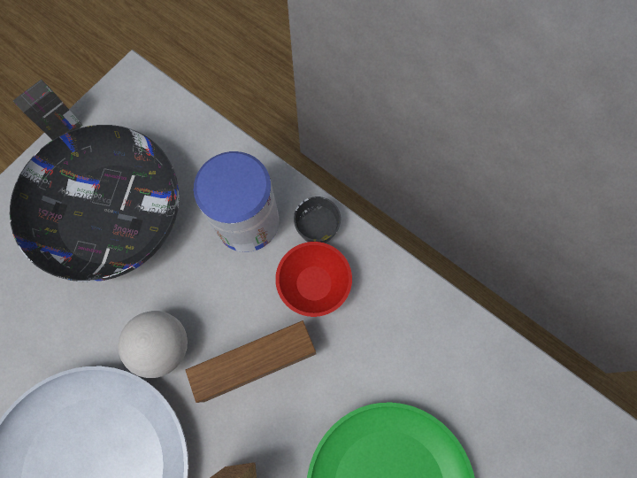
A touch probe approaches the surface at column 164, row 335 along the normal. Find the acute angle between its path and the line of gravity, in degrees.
around 36 deg
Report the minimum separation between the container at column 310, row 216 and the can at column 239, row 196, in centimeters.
around 1.8 centimeters
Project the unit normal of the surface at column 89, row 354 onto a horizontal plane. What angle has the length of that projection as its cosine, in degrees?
around 90 deg
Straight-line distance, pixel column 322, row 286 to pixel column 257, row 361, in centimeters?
around 11.1 centimeters
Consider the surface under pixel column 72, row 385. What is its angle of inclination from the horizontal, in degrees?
around 30 deg
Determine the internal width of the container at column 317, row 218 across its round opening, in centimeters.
around 4.9 centimeters
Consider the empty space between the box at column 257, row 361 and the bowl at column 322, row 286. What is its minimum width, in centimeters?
around 0.6 centimeters
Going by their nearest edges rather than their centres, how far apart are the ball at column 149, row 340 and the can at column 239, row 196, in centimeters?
around 9.4 centimeters
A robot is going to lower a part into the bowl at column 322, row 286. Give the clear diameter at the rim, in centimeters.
around 7.3 centimeters
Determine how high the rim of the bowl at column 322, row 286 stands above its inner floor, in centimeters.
around 2.5 centimeters
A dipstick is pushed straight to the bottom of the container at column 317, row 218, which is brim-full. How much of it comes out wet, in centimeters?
around 1.9 centimeters
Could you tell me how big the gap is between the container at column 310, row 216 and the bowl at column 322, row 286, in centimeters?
around 0.4 centimeters
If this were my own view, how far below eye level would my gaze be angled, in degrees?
around 73 deg
